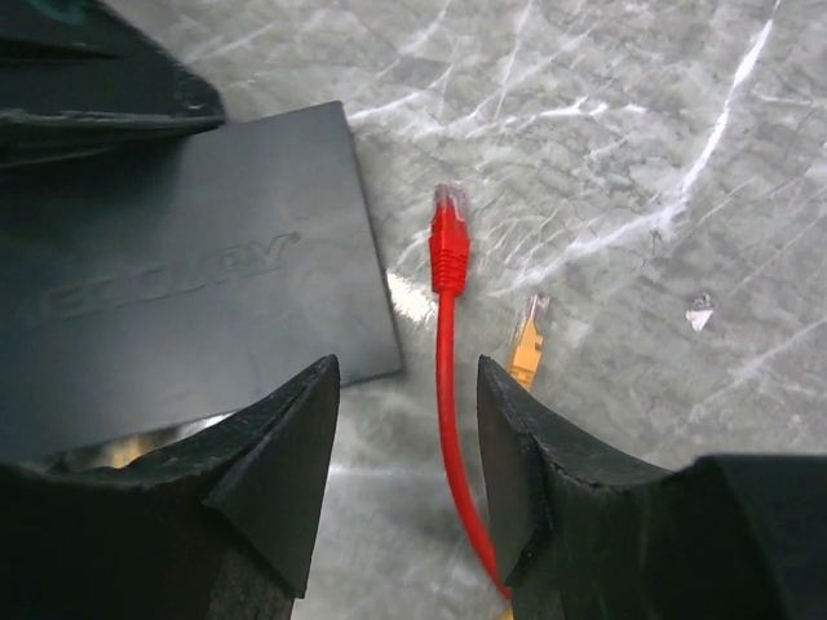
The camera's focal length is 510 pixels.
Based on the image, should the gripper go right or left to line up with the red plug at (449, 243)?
right
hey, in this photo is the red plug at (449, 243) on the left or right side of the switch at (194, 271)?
right
